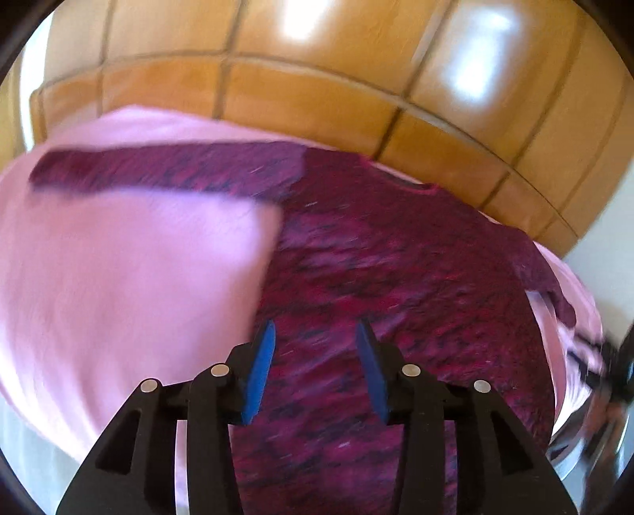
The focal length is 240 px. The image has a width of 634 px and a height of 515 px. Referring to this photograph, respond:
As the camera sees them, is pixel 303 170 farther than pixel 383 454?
Yes

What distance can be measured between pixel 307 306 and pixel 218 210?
0.484 feet

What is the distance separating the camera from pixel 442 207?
0.379 m

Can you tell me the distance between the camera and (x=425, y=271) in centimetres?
25.1

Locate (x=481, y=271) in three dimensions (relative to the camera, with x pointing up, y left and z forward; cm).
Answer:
(-1.1, -23.0, 29.0)

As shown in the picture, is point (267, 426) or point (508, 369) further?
point (508, 369)

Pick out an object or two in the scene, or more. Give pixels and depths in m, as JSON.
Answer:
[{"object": "wooden panelled wall", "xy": [317, 91], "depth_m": 0.450}, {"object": "dark red knitted sweater", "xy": [396, 277], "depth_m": 0.235}, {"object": "pink cloth", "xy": [119, 277], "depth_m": 0.164}]

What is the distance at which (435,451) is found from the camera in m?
0.042

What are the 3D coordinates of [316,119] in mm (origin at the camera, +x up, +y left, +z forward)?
(340, 3, 504)

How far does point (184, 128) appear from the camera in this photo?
0.365 meters

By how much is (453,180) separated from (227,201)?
0.614 meters

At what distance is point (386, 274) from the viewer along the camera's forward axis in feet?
0.769

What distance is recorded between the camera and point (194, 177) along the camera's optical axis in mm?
263

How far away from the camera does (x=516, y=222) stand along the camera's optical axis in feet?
2.186

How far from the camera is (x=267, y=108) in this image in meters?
0.482

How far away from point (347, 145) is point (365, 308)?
0.480 meters

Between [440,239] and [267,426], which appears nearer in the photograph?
[267,426]

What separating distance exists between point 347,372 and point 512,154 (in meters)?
0.744
